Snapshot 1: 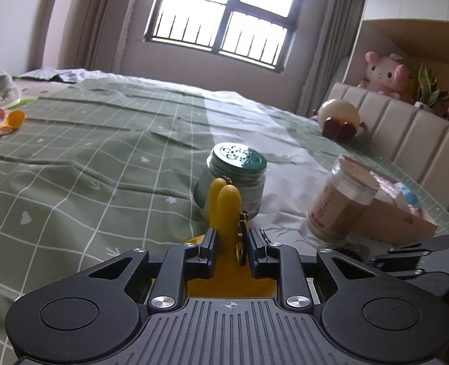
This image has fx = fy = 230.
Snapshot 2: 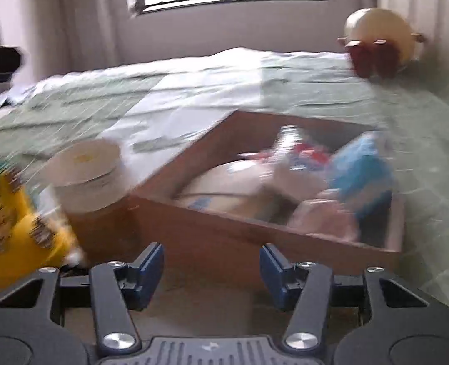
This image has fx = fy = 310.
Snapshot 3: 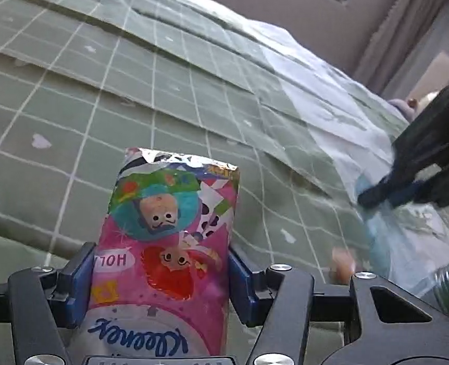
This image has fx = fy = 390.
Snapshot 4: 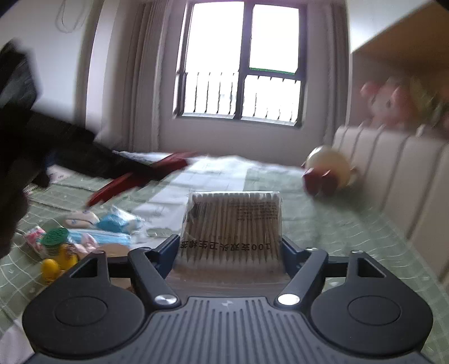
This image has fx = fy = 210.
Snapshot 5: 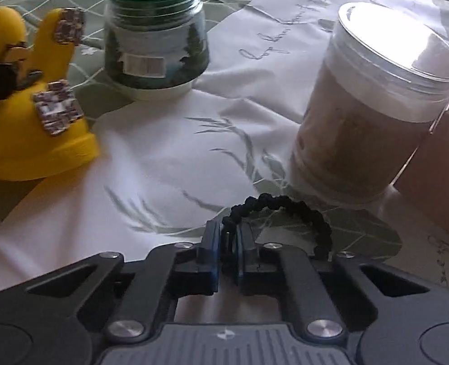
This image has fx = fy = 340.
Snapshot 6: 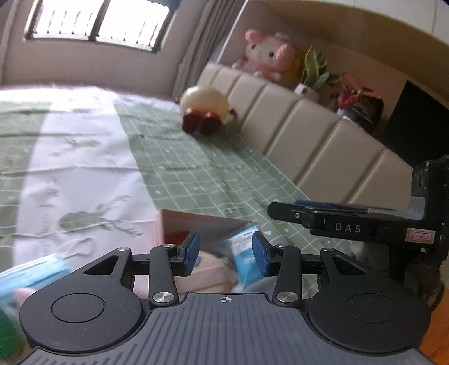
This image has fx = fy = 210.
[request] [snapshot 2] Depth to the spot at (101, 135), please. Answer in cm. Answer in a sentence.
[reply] I'd estimate 54.0cm.
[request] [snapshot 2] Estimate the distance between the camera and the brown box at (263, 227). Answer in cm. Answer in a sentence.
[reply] It's about 18.8cm away.
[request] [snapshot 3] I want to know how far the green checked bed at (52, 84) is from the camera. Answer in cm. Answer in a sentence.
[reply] The green checked bed at (52, 84) sits about 28.7cm away.
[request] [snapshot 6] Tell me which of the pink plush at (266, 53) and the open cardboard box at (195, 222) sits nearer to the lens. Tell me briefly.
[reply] Going with the open cardboard box.
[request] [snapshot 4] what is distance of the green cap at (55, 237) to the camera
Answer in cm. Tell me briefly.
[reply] Depth: 28.3cm.
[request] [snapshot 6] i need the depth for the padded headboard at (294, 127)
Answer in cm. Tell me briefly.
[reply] 74.1cm, roughly.
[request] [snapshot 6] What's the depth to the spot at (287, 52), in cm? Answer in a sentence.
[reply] I'd say 102.4cm.
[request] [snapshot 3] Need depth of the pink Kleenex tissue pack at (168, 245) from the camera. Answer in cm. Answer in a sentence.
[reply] It's roughly 11.0cm from the lens.
